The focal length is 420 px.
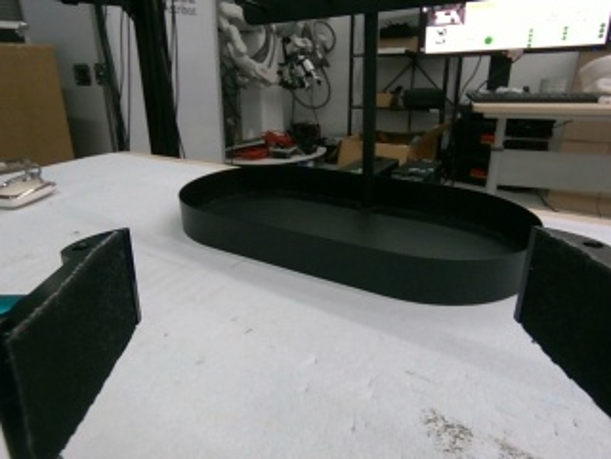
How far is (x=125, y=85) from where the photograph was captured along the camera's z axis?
1.725 metres

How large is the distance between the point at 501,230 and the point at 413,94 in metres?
2.602

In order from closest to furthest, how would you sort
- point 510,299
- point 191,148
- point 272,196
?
point 510,299, point 272,196, point 191,148

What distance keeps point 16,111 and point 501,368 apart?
2113 mm

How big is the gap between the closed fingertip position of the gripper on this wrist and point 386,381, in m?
0.101

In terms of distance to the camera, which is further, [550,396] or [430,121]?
[430,121]

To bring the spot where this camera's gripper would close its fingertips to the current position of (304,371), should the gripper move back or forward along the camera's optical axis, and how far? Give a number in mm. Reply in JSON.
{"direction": "forward", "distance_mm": 80}

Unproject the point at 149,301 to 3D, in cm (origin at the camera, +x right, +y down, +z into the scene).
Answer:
(-9.6, 4.4, 25.0)

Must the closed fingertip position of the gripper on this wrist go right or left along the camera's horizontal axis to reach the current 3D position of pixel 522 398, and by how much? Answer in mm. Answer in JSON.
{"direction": "right", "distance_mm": 88}

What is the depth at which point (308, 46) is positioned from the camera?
9.667ft

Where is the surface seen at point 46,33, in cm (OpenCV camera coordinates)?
(-136.2, -103.1, 208.9)

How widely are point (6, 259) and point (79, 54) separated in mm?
2183

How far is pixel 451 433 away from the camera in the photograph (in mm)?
162

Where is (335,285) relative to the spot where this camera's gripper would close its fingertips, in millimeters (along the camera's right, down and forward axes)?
(16, 28, 154)

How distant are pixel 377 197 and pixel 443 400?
24.2 cm

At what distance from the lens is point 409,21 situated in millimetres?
2782

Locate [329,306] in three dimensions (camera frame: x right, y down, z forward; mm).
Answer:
(14, 45, 244)

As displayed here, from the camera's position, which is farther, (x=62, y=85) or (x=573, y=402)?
(x=62, y=85)

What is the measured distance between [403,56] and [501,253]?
2.940 metres

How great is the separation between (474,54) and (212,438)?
5.541 ft

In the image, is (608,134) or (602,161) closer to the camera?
(602,161)

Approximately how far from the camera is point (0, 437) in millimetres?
158

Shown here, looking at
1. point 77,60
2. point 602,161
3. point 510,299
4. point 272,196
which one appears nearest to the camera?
point 510,299

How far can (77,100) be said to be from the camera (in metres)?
2.172

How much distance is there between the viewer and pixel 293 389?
182 mm

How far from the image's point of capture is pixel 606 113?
3.979ft

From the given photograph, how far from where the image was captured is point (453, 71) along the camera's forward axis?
2870 millimetres
